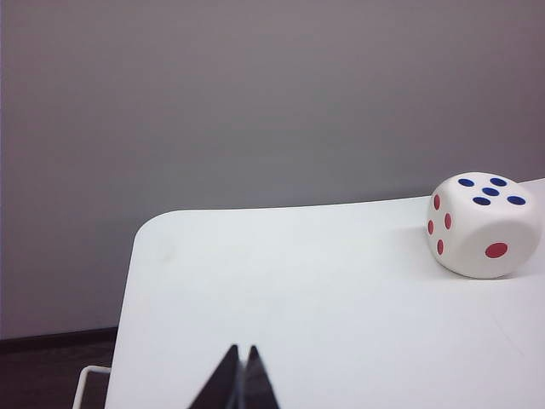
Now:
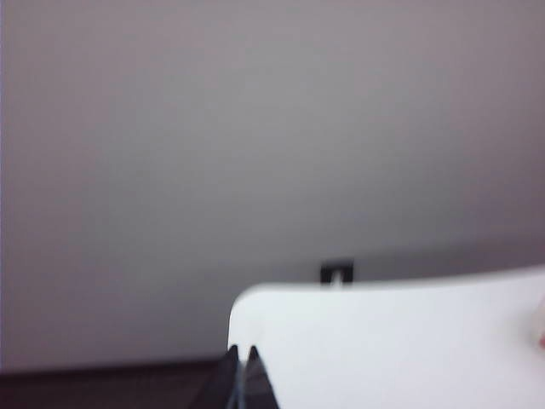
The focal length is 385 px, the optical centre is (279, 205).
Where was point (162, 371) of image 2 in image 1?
[72, 351]
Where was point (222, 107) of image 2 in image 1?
[134, 21]
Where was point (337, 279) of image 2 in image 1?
hidden
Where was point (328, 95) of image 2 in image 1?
[258, 17]
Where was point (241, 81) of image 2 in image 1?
out of view
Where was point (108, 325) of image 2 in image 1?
[3, 296]
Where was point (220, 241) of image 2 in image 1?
[136, 192]
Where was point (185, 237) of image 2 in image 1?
[93, 185]
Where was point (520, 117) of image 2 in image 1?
[453, 59]
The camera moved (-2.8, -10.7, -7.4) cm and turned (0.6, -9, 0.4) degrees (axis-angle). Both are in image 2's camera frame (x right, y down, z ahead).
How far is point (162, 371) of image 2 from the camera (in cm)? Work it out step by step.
Match in image 1: (72, 351)
Lens distortion: small
Corrected for the turn = (72, 351) rotated by (-0.6, 9, -0.4) degrees = (145, 347)
Disparity in y = 347 - 371 = -24 px
Pixels from centre = 347 - 205 = 142 px
Depth = (focal length * move down - pixels from centre * move ahead) / disparity = (385 * (-10.7) - 142 * (-7.4)) / (-24) = (-4119.5 - (-1050.8)) / (-24) = -3068.7 / (-24) = 127.9 cm
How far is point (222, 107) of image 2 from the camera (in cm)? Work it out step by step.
Match in image 1: (134, 21)
Lens distortion: small
Corrected for the turn = (134, 21) rotated by (-0.6, 9, -0.4) degrees = (199, 35)
Disparity in y = 35 - 107 = -72 px
Pixels from centre = 35 - 205 = -170 px
Depth = (focal length * move down - pixels from centre * move ahead) / disparity = (385 * (-10.7) - (-170) * (-7.4)) / (-72) = (-4119.5 - 1258) / (-72) = -5377.5 / (-72) = 74.7 cm
